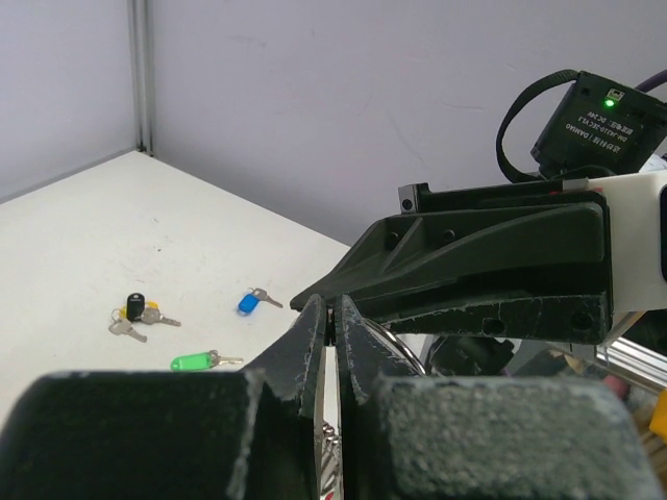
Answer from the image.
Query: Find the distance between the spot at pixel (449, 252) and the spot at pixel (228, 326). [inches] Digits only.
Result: 18.3
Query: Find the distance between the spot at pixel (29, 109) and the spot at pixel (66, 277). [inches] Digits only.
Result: 12.3
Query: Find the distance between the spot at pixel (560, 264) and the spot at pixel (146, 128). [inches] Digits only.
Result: 36.9
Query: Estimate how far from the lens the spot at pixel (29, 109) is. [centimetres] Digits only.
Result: 66.6
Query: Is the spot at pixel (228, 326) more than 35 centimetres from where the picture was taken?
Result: Yes.
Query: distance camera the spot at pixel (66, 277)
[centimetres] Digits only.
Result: 57.3
